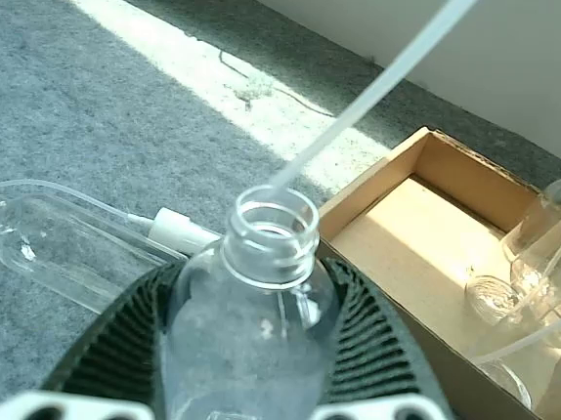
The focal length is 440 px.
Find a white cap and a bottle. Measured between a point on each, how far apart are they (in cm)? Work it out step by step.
White cap: pixel (173, 230), depth ≈ 24.3 cm
Bottle: pixel (253, 308), depth ≈ 10.4 cm
Difference in the image plane ≈ 4.9 cm
Depth difference = 24.3 − 10.4 = 13.9 cm
Straight-line distance = √(difference in the image plane² + depth difference²) = √(4.9² + 13.9²) = 14.7 cm
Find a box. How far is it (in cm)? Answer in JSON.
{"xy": [420, 222], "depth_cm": 30.9}
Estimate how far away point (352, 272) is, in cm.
11.6
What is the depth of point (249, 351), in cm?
10.5
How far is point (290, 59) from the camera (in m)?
0.453
